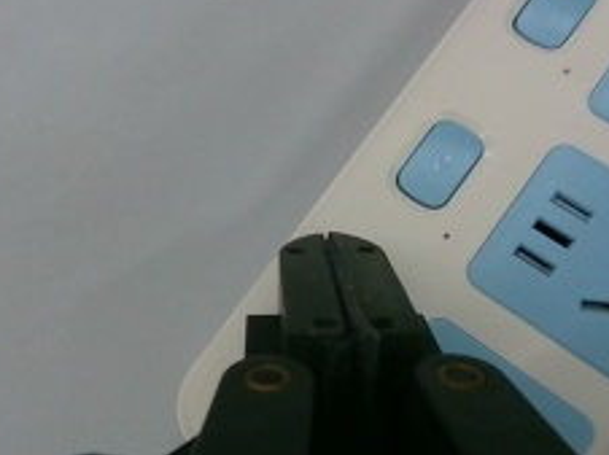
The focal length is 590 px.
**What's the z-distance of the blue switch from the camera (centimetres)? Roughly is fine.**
12 centimeters

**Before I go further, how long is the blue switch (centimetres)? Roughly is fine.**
2 centimeters

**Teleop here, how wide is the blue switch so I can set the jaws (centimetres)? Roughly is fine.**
1 centimeter

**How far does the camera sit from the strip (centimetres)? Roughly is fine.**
11 centimeters

